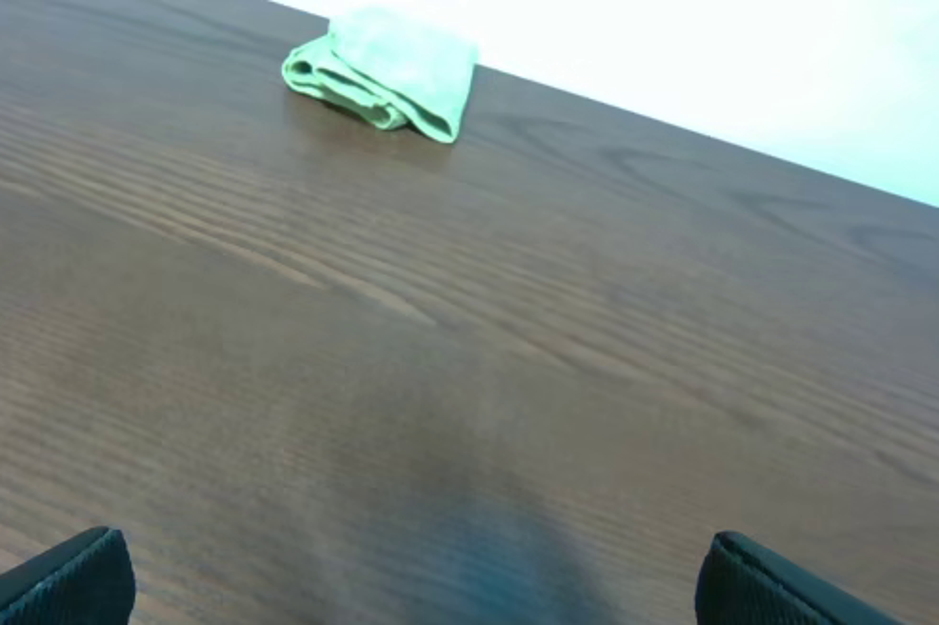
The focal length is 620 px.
### Looking at the image, is the cloth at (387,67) situated on the gripper's left or right? Use a full sentence.
Aligning the TCP with the cloth requires a shift to the left.

### Vertically, in the tool's frame, how far is it from the tool tip's line to the cloth (cm)? Use a full sentence.
The up/down move of the end effector in its own frame that lines it up with the cloth is 5.6 cm up.

### How much farther forward along the gripper's axis is the cloth than the fingertips (cm)? Use a full sentence.
Projected onto the approach axis, the distance from the fingertips to the cloth comes to 40.8 cm.

